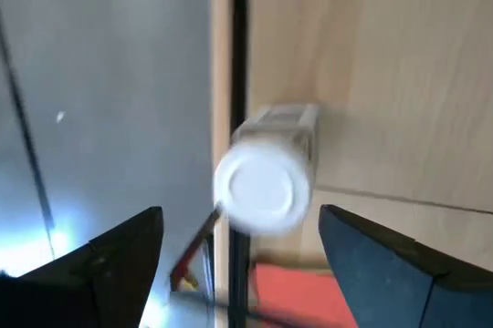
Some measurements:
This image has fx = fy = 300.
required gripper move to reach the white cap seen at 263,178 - Right by 1 cm, up by 1 cm and forward by 2 cm.
